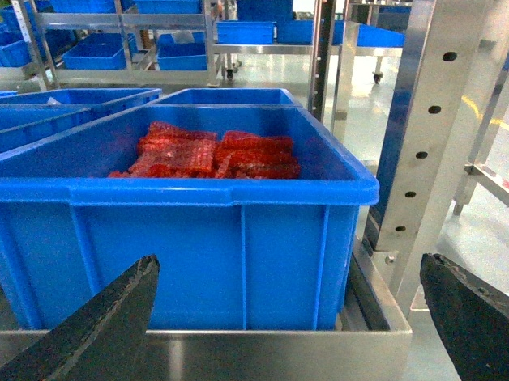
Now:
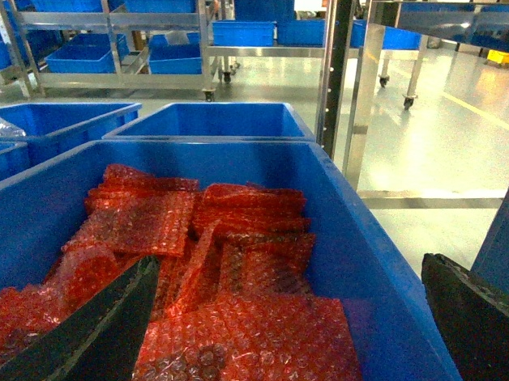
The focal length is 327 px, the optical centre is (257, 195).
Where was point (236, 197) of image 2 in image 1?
[245, 140]
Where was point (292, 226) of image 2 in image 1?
[284, 161]
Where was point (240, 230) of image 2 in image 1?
[248, 161]
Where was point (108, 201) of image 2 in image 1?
[154, 145]
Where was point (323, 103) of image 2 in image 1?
[312, 85]
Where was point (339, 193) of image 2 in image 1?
[311, 124]
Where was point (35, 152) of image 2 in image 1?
[95, 115]
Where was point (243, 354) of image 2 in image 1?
hidden
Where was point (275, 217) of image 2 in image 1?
[272, 155]
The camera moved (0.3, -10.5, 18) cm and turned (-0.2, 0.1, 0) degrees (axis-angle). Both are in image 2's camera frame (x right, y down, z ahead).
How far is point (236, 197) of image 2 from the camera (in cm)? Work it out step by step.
In image 1: (245, 140)
Lens distortion: small
Without the rotation = (245, 140) rotated by (0.2, -0.1, 0) degrees = (244, 139)
Parallax in y = 139 - 197 = -58 px
Pixels from centre = 139 - 195 = -56 px
Depth = (focal length · move down - pixels from centre · move ahead) / parallax = (327 · (-10.5) - (-56) · 18) / (-58) = (-3433.5 - (-1008)) / (-58) = -2425.5 / (-58) = 41.8 cm
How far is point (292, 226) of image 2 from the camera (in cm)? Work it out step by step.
In image 1: (284, 161)
Lens distortion: small
Without the rotation = (284, 161) rotated by (0.2, -0.1, 0) degrees = (283, 160)
Parallax in y = 160 - 226 = -66 px
Pixels from centre = 160 - 195 = -35 px
Depth = (focal length · move down - pixels from centre · move ahead) / parallax = (327 · (-10.5) - (-35) · 18) / (-66) = (-3433.5 - (-630)) / (-66) = -2803.5 / (-66) = 42.5 cm
